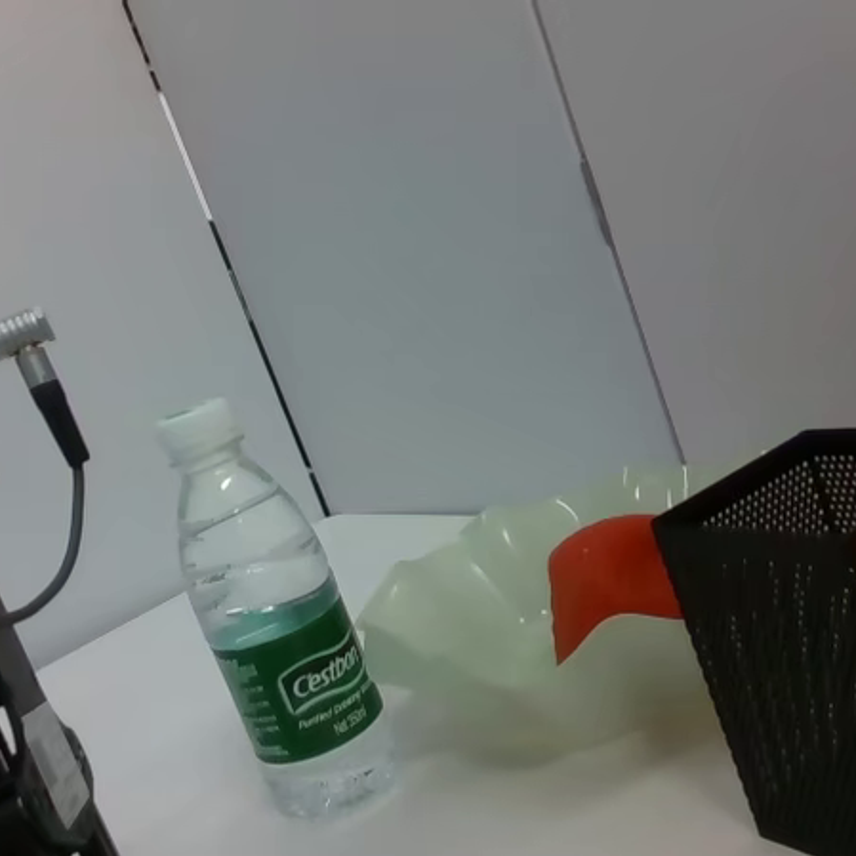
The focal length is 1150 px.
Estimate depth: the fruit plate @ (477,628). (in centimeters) Depth: 56.4 cm.
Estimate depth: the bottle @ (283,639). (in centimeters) Depth: 46.5 cm.
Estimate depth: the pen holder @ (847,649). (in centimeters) Depth: 30.0 cm.
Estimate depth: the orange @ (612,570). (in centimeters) Depth: 45.9 cm.
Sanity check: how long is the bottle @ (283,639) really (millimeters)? Somewhere around 176 mm.
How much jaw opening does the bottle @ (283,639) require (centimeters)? Somewhere near 5.9 cm.
